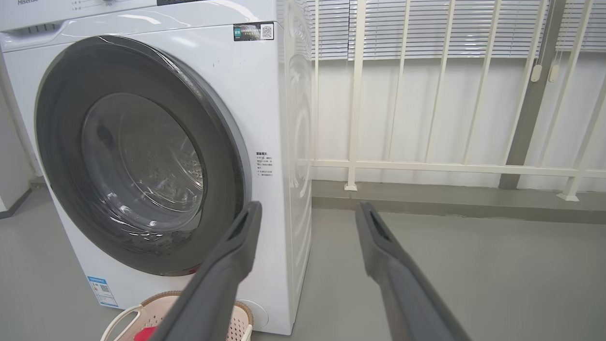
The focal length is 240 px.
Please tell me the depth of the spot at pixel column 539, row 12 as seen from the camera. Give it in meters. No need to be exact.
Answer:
The camera is 1.10 m from the spot at pixel column 539, row 12.
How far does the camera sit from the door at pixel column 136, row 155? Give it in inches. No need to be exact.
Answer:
21 in, roughly.
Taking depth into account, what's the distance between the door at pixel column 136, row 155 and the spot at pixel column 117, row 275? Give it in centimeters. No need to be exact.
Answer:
They're about 34 cm apart.
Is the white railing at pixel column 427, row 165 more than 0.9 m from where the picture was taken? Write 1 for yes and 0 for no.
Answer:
1
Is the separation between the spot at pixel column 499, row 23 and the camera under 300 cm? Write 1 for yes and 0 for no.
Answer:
1
